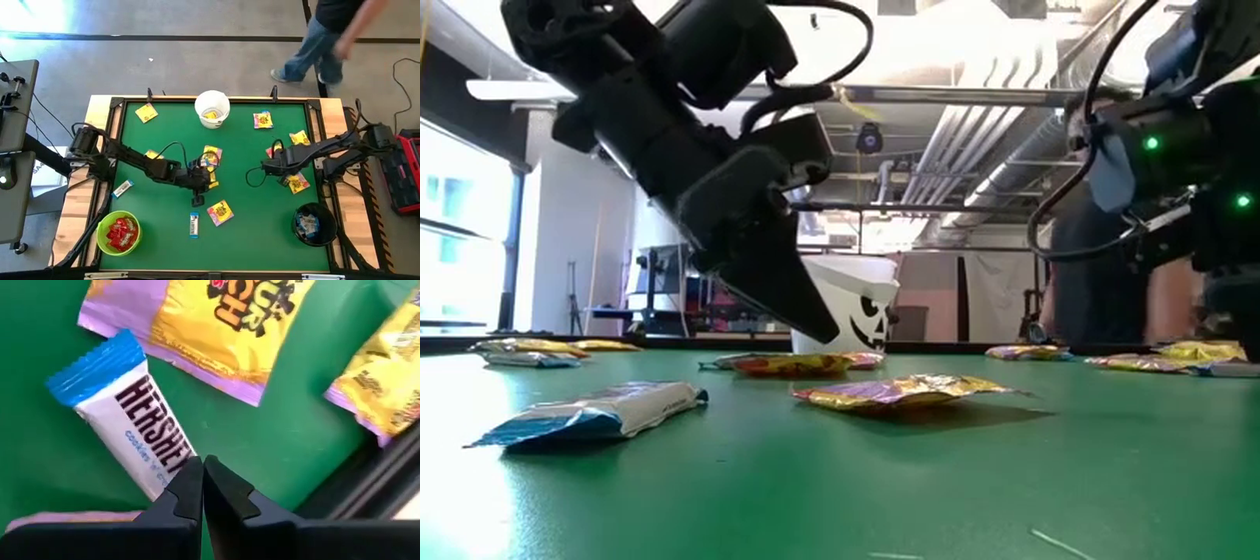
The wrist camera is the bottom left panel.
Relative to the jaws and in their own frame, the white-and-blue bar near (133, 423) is three centimetres left, two centimetres up and one centimetre back.
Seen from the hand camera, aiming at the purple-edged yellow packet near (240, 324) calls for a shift up.
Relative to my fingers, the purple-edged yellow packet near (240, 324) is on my right.
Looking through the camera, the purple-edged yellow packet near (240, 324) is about ten centimetres away.
